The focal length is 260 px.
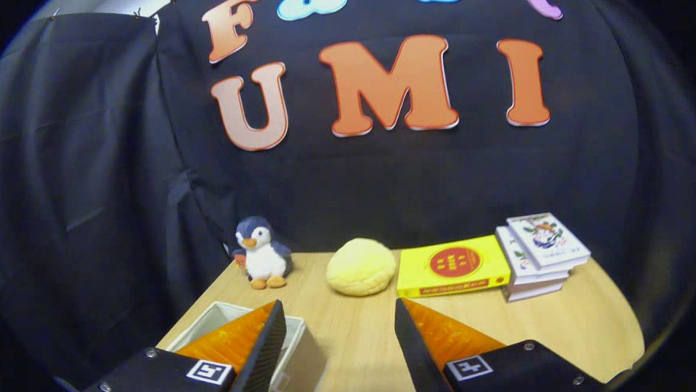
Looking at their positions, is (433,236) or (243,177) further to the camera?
(243,177)

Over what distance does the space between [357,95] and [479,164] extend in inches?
16.27

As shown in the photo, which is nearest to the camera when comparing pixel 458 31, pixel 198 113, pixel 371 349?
pixel 371 349

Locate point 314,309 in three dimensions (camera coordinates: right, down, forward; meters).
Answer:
(-0.079, 0.311, 0.563)

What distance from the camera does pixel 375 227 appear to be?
83.4 centimetres

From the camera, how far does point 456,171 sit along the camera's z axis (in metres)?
0.703

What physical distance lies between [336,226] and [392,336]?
0.487m

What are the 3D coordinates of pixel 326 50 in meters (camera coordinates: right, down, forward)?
(-0.057, -0.481, 0.639)

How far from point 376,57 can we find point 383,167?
0.365 m

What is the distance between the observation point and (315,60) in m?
0.661

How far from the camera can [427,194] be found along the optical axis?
29.55 inches

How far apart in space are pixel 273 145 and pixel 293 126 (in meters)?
0.105

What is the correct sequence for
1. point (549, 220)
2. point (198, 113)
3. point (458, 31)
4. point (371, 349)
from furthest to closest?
point (198, 113), point (549, 220), point (458, 31), point (371, 349)

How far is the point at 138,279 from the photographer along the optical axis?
66.2cm

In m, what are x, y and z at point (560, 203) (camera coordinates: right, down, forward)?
(0.699, 0.026, 0.646)

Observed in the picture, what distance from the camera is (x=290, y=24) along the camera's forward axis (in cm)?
62.4

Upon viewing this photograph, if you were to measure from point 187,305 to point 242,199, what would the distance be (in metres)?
0.570

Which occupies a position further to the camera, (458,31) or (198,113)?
(198,113)

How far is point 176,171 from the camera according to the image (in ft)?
2.907

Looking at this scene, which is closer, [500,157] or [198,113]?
[500,157]

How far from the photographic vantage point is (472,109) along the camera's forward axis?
0.622 meters

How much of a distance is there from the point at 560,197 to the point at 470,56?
0.569 meters

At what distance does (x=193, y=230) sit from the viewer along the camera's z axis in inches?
36.05
